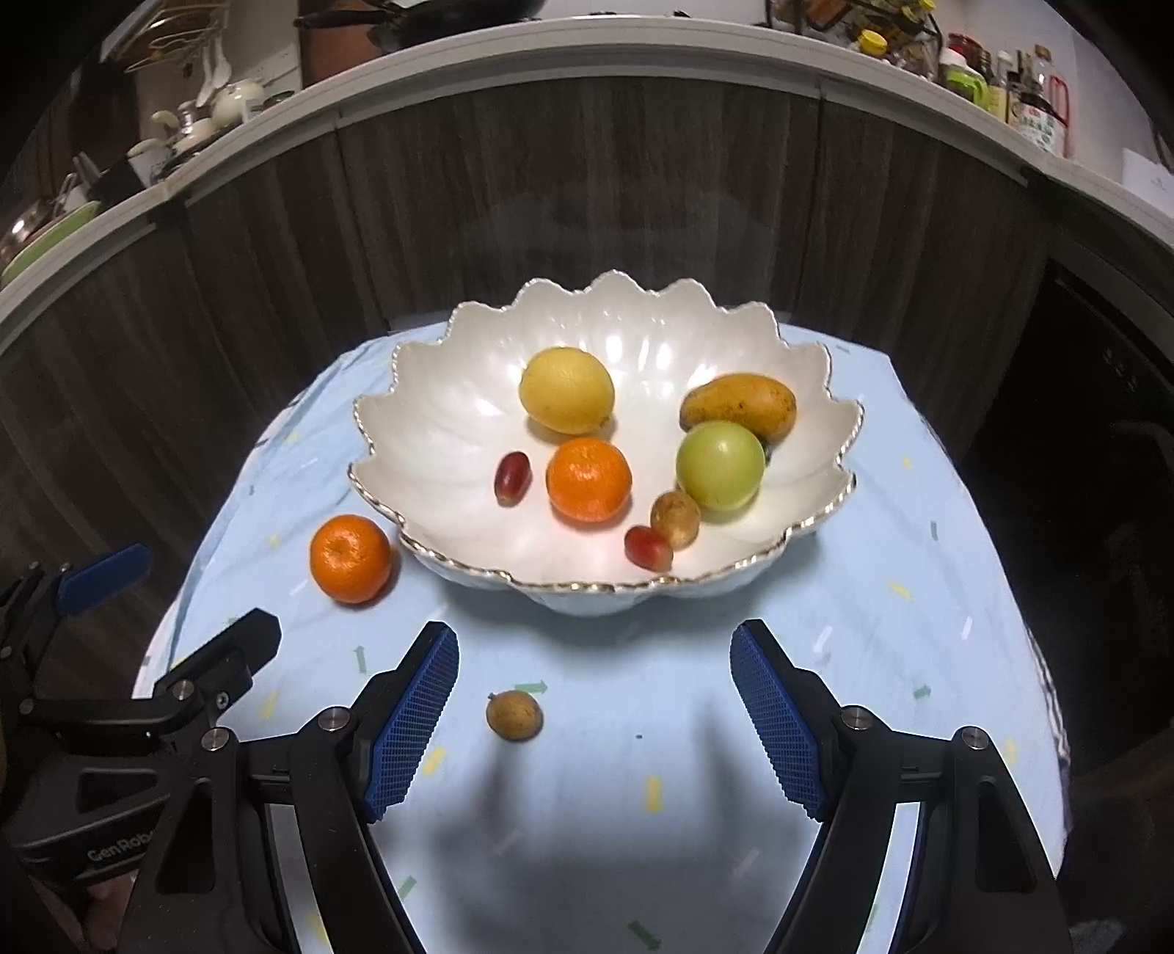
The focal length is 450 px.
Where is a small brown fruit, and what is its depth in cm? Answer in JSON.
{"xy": [511, 713], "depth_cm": 16.9}
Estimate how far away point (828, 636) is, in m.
0.20
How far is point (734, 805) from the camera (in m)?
0.15
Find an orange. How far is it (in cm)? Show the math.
Pixel: (588, 478)
Endpoints: (549, 462), (627, 498)
Size in pixels = sqrt((627 - 549)**2 + (498 - 462)**2) = 86 px
True size ~ 4.5 cm
Distance from the camera = focal length * true size / size in pixels = 450 * 4.5 / 86 = 23.5 cm
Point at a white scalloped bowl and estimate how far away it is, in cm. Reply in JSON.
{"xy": [450, 415], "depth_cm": 29.3}
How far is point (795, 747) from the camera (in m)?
0.07
